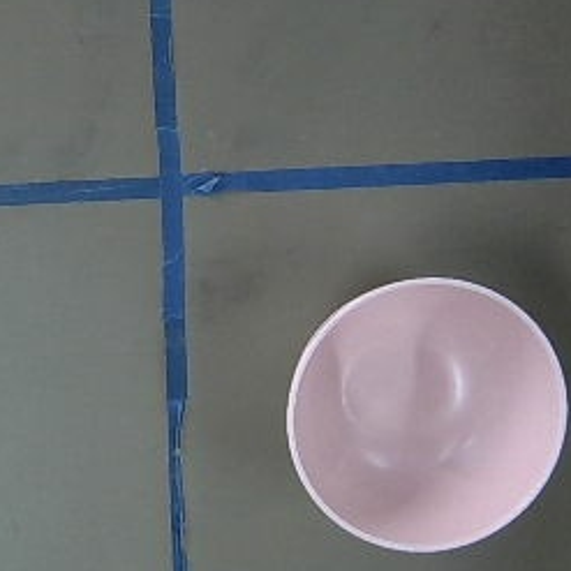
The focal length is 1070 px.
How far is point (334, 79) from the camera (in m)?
0.49
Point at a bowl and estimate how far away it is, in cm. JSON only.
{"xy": [428, 405], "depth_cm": 50.8}
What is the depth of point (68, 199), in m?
0.49
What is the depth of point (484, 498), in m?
0.48
